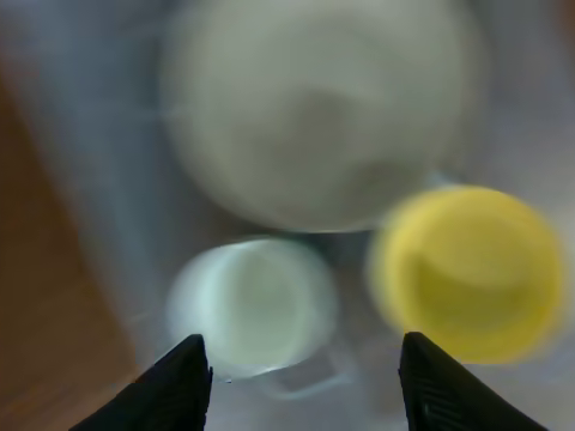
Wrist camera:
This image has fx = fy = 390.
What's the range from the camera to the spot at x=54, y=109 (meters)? In this image, the depth of the spot at x=54, y=109 is roughly 0.362 meters.
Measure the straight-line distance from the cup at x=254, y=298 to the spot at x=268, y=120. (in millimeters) As the crow flies, the cup at x=254, y=298 to the spot at x=268, y=120 is 146 millimeters.
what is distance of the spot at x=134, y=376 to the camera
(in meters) The estimated depth of the spot at x=134, y=376 from the camera is 0.368 meters.
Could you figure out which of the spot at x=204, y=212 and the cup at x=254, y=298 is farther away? From the camera's viewpoint, the farther of the spot at x=204, y=212 and the cup at x=254, y=298 is the spot at x=204, y=212.
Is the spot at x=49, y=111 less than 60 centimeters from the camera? Yes
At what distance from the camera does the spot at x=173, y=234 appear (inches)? Measured from the camera, the spot at x=173, y=234 is 14.1 inches away.
